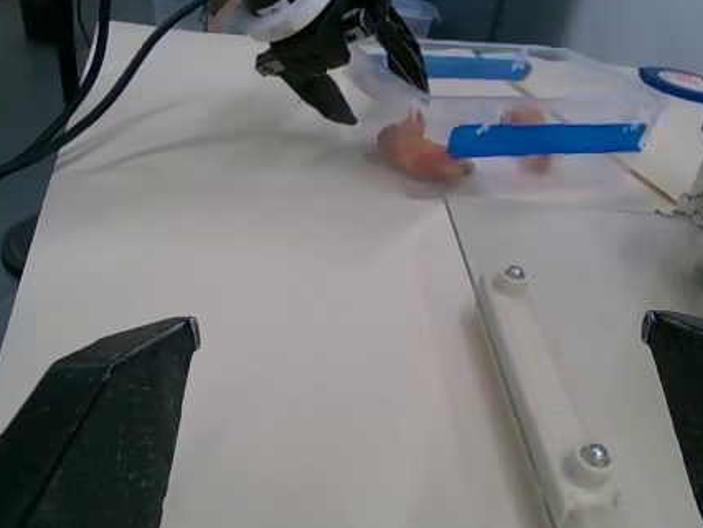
[request] Range to the surface at (565, 431) (centimetres)?
[reply] 21 centimetres.
[request] please estimate depth for the surface at (269, 474)
I need it in centimetres.
[reply] 21 centimetres.
[request] Find the distance between the surface at (329, 464) and the camera. I need it in centimetres.
[reply] 21 centimetres.
